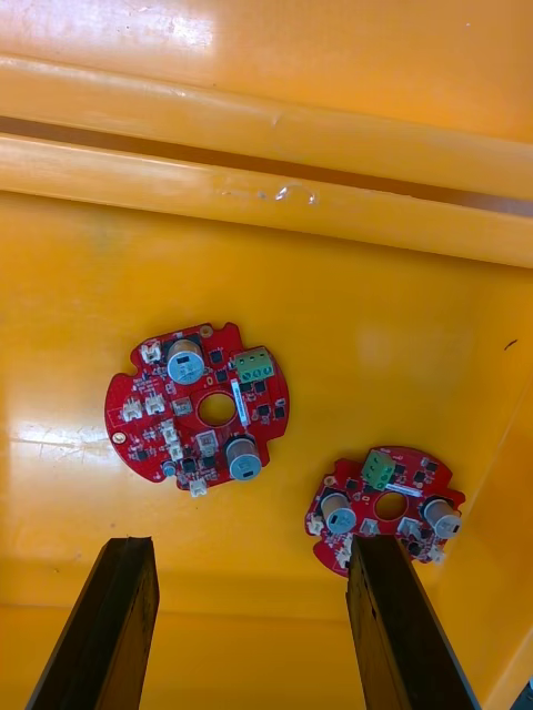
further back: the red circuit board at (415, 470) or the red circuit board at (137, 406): the red circuit board at (415, 470)
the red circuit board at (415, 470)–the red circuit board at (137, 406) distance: 15.8 cm
